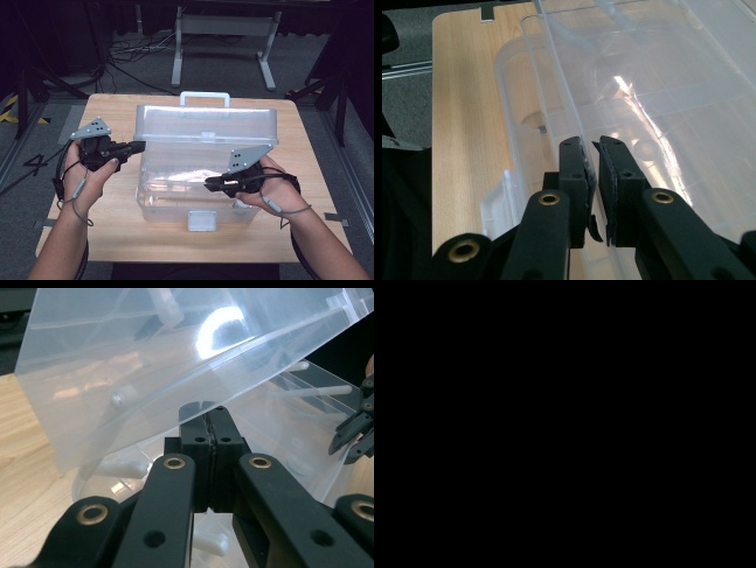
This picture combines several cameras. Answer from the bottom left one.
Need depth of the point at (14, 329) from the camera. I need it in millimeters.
1768 mm
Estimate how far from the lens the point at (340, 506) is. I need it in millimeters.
61 mm
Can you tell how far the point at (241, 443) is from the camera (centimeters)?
8.7 cm
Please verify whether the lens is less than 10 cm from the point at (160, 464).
yes
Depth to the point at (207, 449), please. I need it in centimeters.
8.6 cm
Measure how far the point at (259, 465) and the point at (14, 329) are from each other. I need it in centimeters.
222.0 cm
